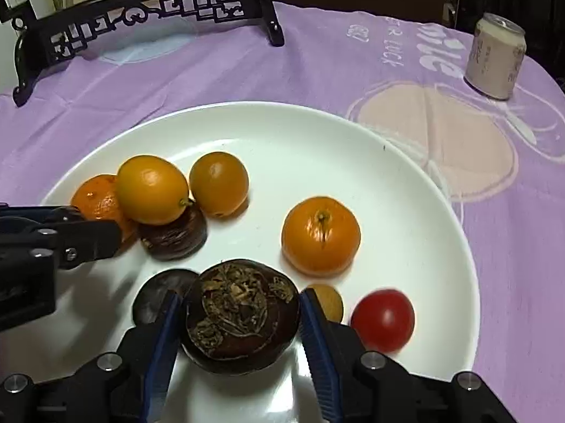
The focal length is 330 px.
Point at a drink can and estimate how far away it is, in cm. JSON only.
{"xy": [498, 50], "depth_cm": 24.0}
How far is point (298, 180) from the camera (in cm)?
21.5
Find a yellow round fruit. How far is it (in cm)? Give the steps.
Location: (150, 187)
Opposite edges: (152, 155), (152, 225)
Span in pixels = 225 − 155 = 70 px
Physical span ≈ 3.5 cm
Distance = focal length × physical span ÷ span in pixels = 330 × 3.5 ÷ 70 = 16.5 cm
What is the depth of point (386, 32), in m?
0.390
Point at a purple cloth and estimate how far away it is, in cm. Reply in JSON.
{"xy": [528, 192], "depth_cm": 19.1}
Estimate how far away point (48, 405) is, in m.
0.061
